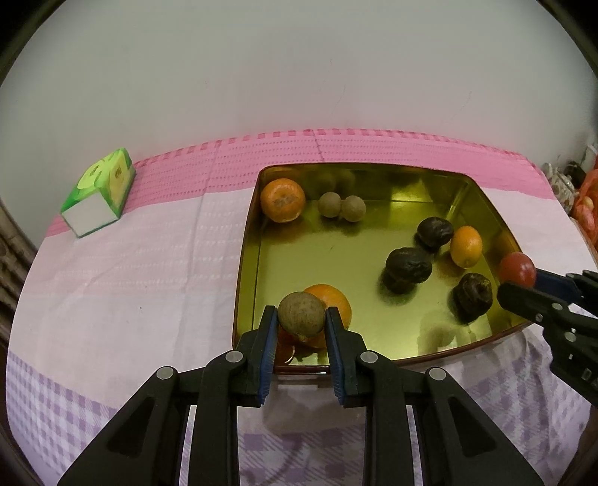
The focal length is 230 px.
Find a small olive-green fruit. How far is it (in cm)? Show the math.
Pixel: (329, 205)
Edges: (329, 191), (329, 217)
Size in the image = 217 - 191 = 26 px
Actual size ≈ 2.5 cm
Depth = focal length × actual size / size in the image = 230 × 2.5 / 26 = 22.1 cm
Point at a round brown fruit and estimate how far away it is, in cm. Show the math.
Pixel: (302, 316)
Edges: (290, 333), (314, 295)
Size in the image = √((314 - 290)² + (333 - 295)²) = 45 px
Actual size ≈ 2.3 cm
Depth = focal length × actual size / size in the image = 230 × 2.3 / 45 = 11.8 cm
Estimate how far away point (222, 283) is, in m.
0.188
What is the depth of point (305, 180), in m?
0.219
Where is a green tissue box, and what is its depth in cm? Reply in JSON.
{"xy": [111, 178], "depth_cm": 23.5}
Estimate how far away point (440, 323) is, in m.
0.157
